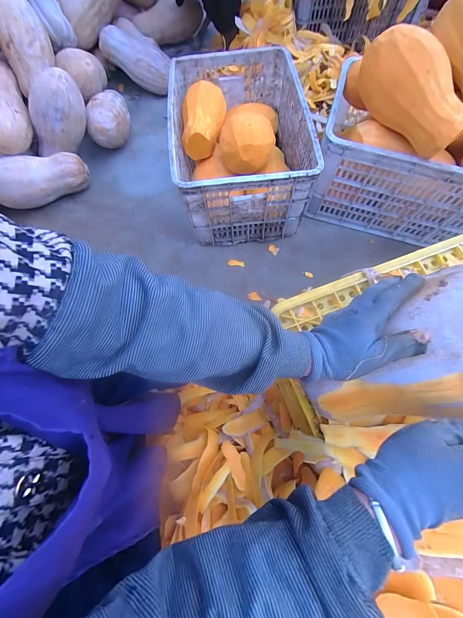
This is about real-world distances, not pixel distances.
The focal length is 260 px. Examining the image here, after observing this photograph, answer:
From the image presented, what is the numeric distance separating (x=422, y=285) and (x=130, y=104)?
1274mm

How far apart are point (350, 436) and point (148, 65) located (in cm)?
129.0

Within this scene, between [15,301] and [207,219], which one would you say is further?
[207,219]

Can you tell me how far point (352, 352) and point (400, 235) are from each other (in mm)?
715

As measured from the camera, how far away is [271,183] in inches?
23.10

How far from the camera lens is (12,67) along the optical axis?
0.81 m

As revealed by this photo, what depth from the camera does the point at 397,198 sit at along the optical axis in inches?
26.83

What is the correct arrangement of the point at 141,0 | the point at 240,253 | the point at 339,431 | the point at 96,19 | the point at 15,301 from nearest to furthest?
the point at 15,301
the point at 339,431
the point at 240,253
the point at 96,19
the point at 141,0

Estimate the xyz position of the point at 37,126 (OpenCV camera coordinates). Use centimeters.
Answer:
(-63.3, -60.0, 82.2)

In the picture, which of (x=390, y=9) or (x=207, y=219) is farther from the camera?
(x=390, y=9)

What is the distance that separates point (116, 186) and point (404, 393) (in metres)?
0.99

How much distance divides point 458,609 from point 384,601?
0.243 feet

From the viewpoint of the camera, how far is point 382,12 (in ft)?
3.06

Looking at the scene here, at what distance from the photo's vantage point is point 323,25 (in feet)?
3.12

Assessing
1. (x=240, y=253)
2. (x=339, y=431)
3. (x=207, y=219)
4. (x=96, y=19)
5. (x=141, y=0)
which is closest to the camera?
(x=339, y=431)

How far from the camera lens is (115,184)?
2.926 feet

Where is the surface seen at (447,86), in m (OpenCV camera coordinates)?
(0.428, -0.442, 0.484)

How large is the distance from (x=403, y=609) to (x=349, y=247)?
0.73 meters

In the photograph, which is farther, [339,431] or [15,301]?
[339,431]

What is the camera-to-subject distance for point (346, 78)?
690mm

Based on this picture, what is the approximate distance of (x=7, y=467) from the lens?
0.563 ft

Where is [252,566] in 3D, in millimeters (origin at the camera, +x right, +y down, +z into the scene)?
(17, 201, 218)

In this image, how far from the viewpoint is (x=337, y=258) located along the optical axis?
30.64 inches
